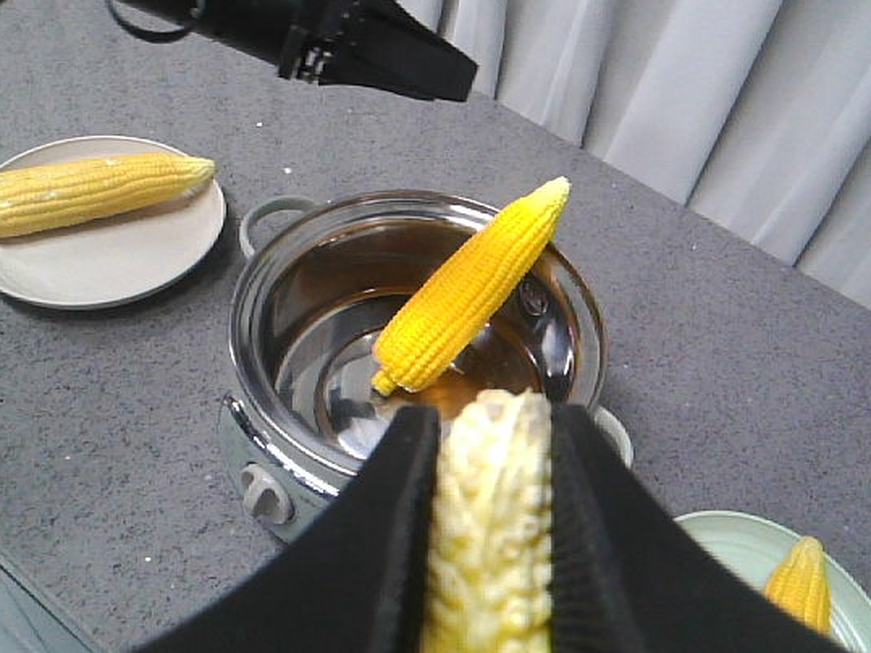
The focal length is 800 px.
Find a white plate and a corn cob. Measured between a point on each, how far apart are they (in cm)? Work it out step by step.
White plate: pixel (104, 262), depth ≈ 63.8 cm
Corn cob: pixel (44, 198), depth ≈ 62.5 cm
Offset in the image plane ≈ 6.4 cm
Depth offset = 63.8 - 62.5 = 1.3 cm
Straight-line distance = √(offset in the image plane² + depth offset²) = √(6.4² + 1.3²) = 6.5 cm
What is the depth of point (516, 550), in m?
0.09
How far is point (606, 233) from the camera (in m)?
0.79
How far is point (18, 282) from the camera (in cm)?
60.8
